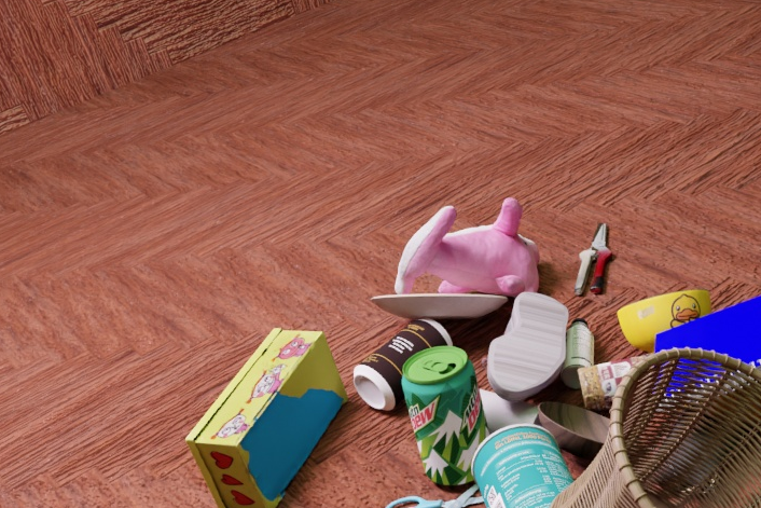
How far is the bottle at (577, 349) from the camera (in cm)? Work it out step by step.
Opposite edges: (584, 319), (574, 390)
Real size ≈ 9.1 cm
Apparent size = √((584 − 574)² + (390 − 319)²) = 72 px
Focal length ≈ 990 px
Depth = focal length × real size / apparent size = 990 × 9.1 / 72 = 125.1 cm
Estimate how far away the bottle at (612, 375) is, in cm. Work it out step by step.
Opposite edges: (577, 370), (652, 355)
Real size ≈ 9.2 cm
Apparent size = √((652 − 577)² + (370 − 355)²) = 76 px
Depth = focal length × real size / apparent size = 990 × 9.2 / 76 = 119.8 cm
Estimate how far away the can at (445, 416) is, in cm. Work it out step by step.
Opposite edges: (430, 347), (464, 484)
Real size ≈ 16.0 cm
Apparent size = √((464 − 430)² + (484 − 347)²) = 141 px
Depth = focal length × real size / apparent size = 990 × 16.0 / 141 = 112.3 cm
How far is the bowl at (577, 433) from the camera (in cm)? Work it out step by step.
Opposite edges: (537, 415), (605, 441)
Real size ≈ 8.2 cm
Apparent size = √((605 − 537)² + (441 − 415)²) = 73 px
Depth = focal length × real size / apparent size = 990 × 8.2 / 73 = 111.2 cm
